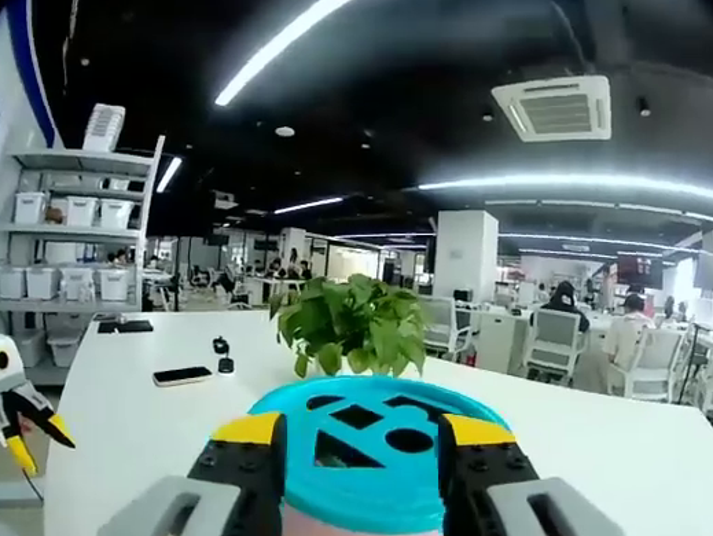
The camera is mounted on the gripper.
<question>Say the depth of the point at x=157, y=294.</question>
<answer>~14.4 feet.</answer>
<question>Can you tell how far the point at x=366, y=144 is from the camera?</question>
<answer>~11.0 feet.</answer>
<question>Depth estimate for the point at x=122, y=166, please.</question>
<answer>~5.5 feet.</answer>
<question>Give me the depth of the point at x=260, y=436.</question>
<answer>~0.3 feet.</answer>
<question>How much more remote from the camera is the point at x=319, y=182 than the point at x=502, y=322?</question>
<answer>~6.5 feet.</answer>
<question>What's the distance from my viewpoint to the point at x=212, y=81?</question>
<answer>~6.9 feet.</answer>
